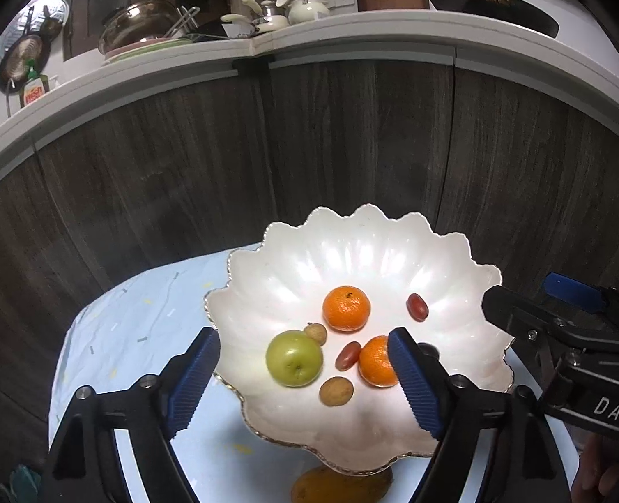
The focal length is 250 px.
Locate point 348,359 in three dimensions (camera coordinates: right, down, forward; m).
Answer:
(0.035, 0.095, 0.207)

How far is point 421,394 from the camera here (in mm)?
71

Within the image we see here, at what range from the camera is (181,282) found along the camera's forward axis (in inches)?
12.72

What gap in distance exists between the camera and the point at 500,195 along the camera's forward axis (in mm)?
271

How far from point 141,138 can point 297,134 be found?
29.3cm

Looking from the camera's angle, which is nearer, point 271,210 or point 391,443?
point 391,443

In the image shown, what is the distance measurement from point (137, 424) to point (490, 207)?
410 millimetres

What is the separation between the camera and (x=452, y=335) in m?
0.22

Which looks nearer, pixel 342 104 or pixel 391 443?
pixel 391 443

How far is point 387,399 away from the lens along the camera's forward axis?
0.18 m

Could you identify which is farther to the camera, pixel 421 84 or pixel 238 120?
pixel 238 120

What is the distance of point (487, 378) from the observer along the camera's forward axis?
145 millimetres

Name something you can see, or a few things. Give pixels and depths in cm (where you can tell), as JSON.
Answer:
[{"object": "green apple", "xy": [294, 364], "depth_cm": 18.4}, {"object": "scalloped white bowl", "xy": [360, 251], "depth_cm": 31.3}, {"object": "yellow-orange mango", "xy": [339, 491]}]

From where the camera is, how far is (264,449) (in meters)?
0.16

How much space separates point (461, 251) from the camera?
25.0 centimetres

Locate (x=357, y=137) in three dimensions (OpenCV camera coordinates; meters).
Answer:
(0.080, -0.189, 0.384)

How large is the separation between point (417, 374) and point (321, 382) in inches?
5.94
